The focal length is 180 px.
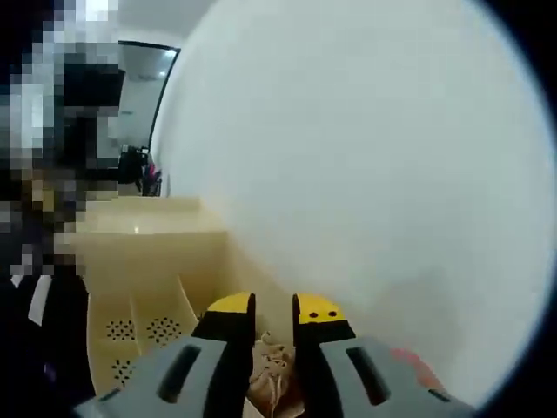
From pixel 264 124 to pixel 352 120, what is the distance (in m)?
0.111

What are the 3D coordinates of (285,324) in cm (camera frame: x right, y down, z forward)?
(1.1, 12.5, 17.1)

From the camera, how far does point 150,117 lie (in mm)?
1809

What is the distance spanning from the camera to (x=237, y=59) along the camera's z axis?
26.8cm

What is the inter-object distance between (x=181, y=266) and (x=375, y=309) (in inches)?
8.63

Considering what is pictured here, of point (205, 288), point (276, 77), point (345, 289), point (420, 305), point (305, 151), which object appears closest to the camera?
point (420, 305)

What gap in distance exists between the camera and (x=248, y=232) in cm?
21.9

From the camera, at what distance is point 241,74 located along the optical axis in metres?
0.248

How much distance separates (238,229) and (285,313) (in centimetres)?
12.0

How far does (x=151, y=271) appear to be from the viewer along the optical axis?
0.183 meters

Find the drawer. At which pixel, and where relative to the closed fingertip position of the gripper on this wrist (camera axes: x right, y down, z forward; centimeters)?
(148, 262), offset (-16.6, 1.0, 5.1)

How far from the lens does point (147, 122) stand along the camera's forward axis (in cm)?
181.2

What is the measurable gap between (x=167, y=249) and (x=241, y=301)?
0.501 feet

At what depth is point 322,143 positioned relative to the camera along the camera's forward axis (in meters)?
0.143

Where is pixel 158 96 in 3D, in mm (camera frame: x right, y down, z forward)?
(-1552, -1489, 1742)

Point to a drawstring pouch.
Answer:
[269, 370]

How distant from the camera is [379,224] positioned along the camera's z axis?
11.0cm

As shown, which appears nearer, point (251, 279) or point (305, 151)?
point (305, 151)

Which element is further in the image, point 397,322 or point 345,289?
point 345,289
